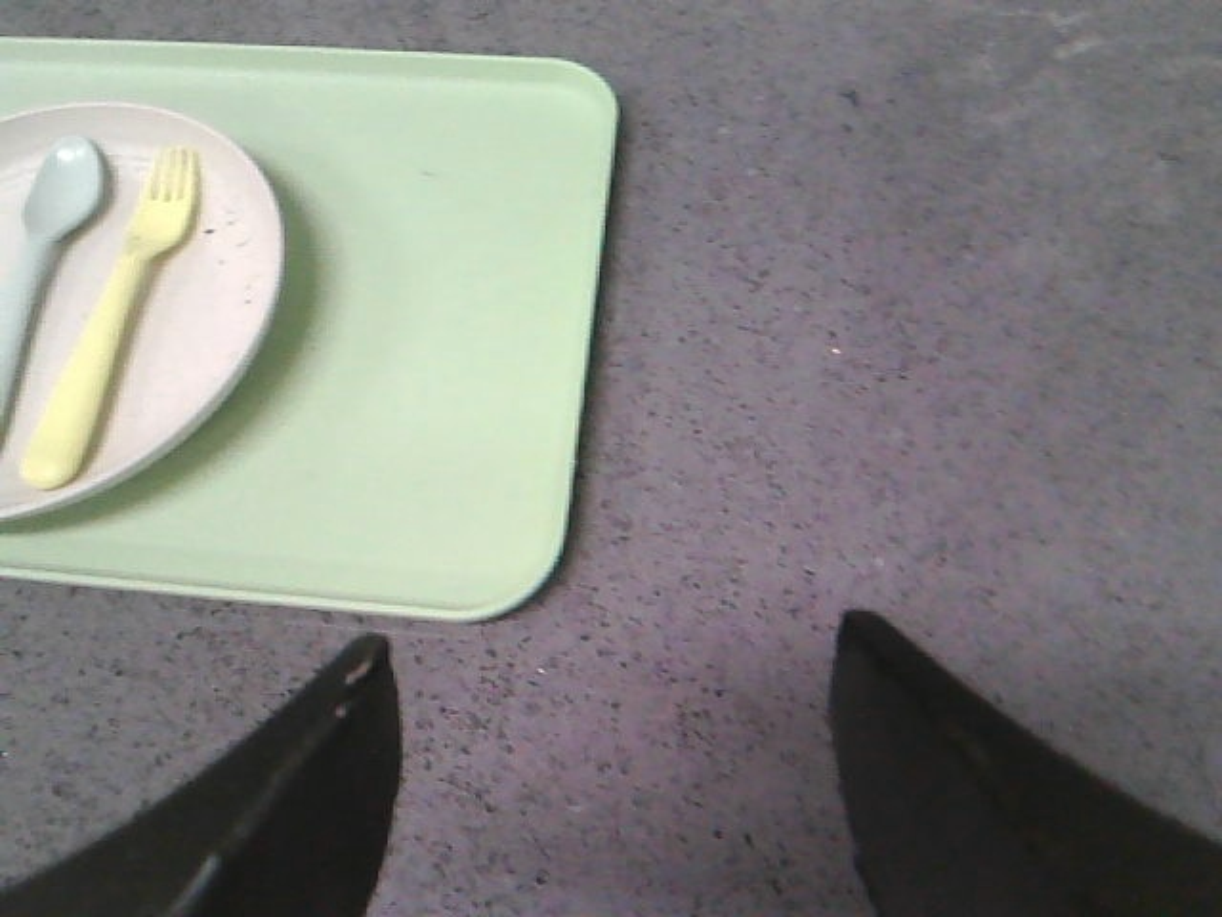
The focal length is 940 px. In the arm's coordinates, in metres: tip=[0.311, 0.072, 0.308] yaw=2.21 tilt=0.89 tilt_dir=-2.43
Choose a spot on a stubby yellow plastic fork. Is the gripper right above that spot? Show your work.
Stubby yellow plastic fork: pixel (65, 430)
Going straight down, the gripper lands at: (686, 870)
Offset right in the image ≈ -0.220 m
Offset up in the image ≈ 0.150 m
Image right, in the arm's axes = (cos(yaw), sin(yaw)) = (cos(2.21), sin(2.21)) = (-0.597, 0.803)
Image up, in the arm's axes = (-sin(yaw), cos(yaw)) = (-0.803, -0.597)
Move = offset right × image right + offset up × image up = -0.220 × (-0.597, 0.803) + 0.150 × (-0.803, -0.597) = (0.011, -0.266) m
New position = tip + move = (0.311, 0.072) + (0.011, -0.266) = (0.322, -0.194) m
Length of the move = √(0.011² + (-0.266)²) = 0.266 m
Lined up (within 0.02 m)? 0.266 ≥ 0.02, so no
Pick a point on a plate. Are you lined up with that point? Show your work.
Plate: pixel (201, 323)
Going straight down, the gripper lands at: (686, 870)
Offset right in the image ≈ -0.182 m
Offset up in the image ≈ 0.200 m
Image right, in the arm's axes = (cos(yaw), sin(yaw)) = (cos(2.21), sin(2.21)) = (-0.597, 0.803)
Image up, in the arm's axes = (-sin(yaw), cos(yaw)) = (-0.803, -0.597)
Move = offset right × image right + offset up × image up = -0.182 × (-0.597, 0.803) + 0.200 × (-0.803, -0.597) = (-0.052, -0.266) m
New position = tip + move = (0.311, 0.072) + (-0.052, -0.266) = (0.259, -0.194) m
Length of the move = √((-0.052)² + (-0.266)²) = 0.271 m
Lined up (within 0.02 m)? 0.271 ≥ 0.02, so no
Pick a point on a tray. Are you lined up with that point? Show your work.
Tray: pixel (384, 467)
Going straight down, the gripper lands at: (686, 870)
Offset right in the image ≈ -0.104 m
Offset up in the image ≈ 0.136 m
Image right, in the arm's axes = (cos(yaw), sin(yaw)) = (cos(2.21), sin(2.21)) = (-0.597, 0.803)
Image up, in the arm's axes = (-sin(yaw), cos(yaw)) = (-0.803, -0.597)
Move = offset right × image right + offset up × image up = -0.104 × (-0.597, 0.803) + 0.136 × (-0.803, -0.597) = (-0.047, -0.165) m
New position = tip + move = (0.311, 0.072) + (-0.047, -0.165) = (0.264, -0.093) m
Length of the move = √((-0.047)² + (-0.165)²) = 0.172 m
Lined up (within 0.02 m)? 0.172 ≥ 0.02, so no
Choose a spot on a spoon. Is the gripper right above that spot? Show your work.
Spoon: pixel (69, 182)
Going straight down, the gripper lands at: (686, 870)
Offset right in the image ≈ -0.248 m
Offset up in the image ≈ 0.269 m
Image right, in the arm's axes = (cos(yaw), sin(yaw)) = (cos(2.21), sin(2.21)) = (-0.597, 0.803)
Image up, in the arm's axes = (-sin(yaw), cos(yaw)) = (-0.803, -0.597)
Move = offset right × image right + offset up × image up = -0.248 × (-0.597, 0.803) + 0.269 × (-0.803, -0.597) = (-0.068, -0.360) m
New position = tip + move = (0.311, 0.072) + (-0.068, -0.360) = (0.243, -0.288) m
Length of the move = √((-0.068)² + (-0.360)²) = 0.366 m
Lined up (within 0.02 m)? 0.366 ≥ 0.02, so no
